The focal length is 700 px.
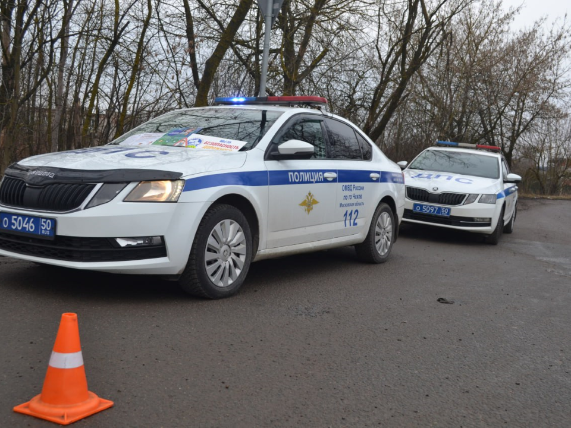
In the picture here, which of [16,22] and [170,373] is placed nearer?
[170,373]

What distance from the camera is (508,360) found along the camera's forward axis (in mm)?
4484

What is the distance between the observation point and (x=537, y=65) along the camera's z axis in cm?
2783

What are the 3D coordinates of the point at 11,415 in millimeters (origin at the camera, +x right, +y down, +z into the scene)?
(-1180, 870, 3012)

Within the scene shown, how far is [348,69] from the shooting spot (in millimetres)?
16812

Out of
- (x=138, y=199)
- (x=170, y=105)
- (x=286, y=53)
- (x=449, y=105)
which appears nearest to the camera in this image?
(x=138, y=199)

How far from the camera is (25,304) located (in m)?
4.93

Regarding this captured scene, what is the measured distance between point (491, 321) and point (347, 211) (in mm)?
2244

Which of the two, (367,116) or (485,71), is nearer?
(367,116)

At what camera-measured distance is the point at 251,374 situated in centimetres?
383

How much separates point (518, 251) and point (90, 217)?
7.86 meters

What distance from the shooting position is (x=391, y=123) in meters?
24.3

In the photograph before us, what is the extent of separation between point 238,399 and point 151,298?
214cm

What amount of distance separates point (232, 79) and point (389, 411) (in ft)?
40.9

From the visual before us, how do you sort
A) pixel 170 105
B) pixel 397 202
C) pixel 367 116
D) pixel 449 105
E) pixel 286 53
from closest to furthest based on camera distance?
pixel 397 202 < pixel 170 105 < pixel 286 53 < pixel 367 116 < pixel 449 105

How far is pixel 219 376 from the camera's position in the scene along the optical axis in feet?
12.3

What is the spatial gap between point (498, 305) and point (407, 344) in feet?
6.09

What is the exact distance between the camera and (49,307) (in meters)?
4.89

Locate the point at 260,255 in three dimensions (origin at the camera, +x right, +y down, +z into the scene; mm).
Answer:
(-215, 365, 6082)

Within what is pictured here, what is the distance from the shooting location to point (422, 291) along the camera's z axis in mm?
6672

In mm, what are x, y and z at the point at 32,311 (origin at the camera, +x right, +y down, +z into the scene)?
(-1716, 663, 4742)

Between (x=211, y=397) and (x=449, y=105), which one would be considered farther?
(x=449, y=105)

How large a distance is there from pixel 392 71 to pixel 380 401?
16070 millimetres
